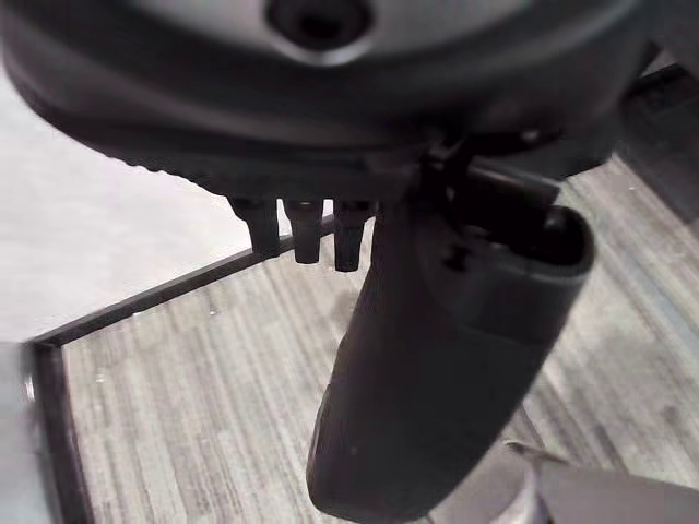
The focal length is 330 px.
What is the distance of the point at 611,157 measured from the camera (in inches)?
30.66

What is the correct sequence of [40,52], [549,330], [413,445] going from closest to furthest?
[40,52], [549,330], [413,445]

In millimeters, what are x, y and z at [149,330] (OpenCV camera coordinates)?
(-383, 110, 624)

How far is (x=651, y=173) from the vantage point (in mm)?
719

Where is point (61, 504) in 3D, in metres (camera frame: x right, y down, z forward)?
(-0.443, 0.358, 0.490)

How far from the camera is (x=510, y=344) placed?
6.7 cm

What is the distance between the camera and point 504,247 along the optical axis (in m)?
0.060

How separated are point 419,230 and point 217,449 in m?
0.628

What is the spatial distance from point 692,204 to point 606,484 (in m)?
0.826

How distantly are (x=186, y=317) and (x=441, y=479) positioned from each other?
0.636m

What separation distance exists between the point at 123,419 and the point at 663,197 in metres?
1.176

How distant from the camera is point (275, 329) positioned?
0.625 metres

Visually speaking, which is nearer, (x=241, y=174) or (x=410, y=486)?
(x=241, y=174)

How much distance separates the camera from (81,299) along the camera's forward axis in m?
0.531

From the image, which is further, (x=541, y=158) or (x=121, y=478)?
(x=121, y=478)

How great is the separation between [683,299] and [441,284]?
2.824ft

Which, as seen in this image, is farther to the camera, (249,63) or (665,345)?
(665,345)

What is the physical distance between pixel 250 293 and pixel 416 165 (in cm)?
62.7

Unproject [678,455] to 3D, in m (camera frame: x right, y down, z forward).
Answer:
(0.552, 0.308, 0.535)

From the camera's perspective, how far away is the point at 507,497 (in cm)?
21.5

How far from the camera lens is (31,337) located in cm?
55.8

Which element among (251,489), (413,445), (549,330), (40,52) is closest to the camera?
(40,52)

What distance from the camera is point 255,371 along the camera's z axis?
1.963ft
